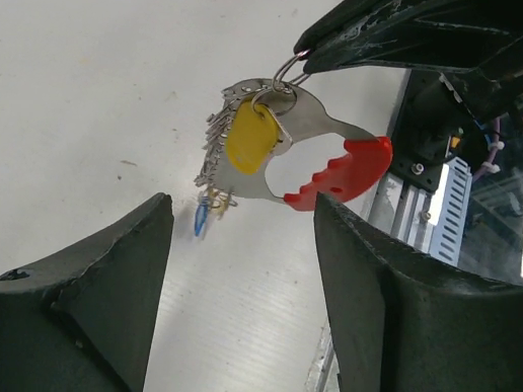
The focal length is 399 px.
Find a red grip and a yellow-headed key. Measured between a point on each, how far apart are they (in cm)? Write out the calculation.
Red grip: pixel (340, 178), depth ≈ 18.3 cm
Yellow-headed key: pixel (251, 137), depth ≈ 17.4 cm
Gap in the image plane ≈ 4.5 cm
Depth gap = 18.3 - 17.4 = 0.9 cm
Straight-line distance = √(gap in the image plane² + depth gap²) = √(4.5² + 0.9²) = 4.6 cm
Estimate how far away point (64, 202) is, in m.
0.340
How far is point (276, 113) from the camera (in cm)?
16.5
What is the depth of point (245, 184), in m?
0.204
